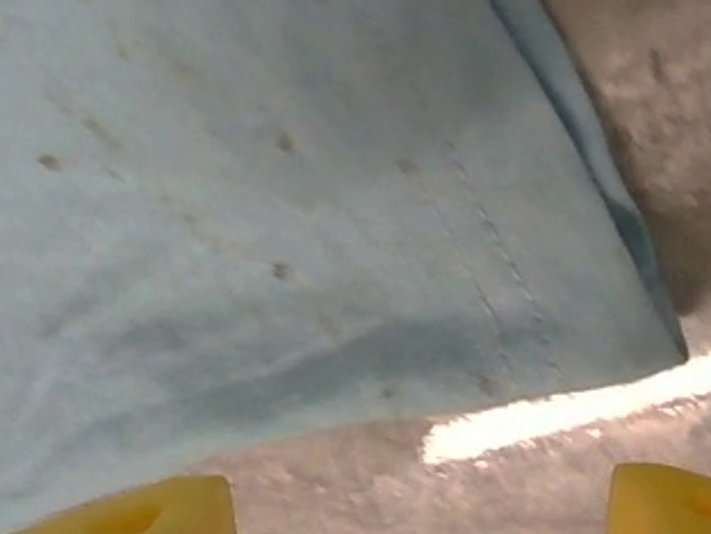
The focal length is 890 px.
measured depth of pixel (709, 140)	100 millimetres
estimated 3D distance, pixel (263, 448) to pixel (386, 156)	62 millimetres
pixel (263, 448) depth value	156 millimetres
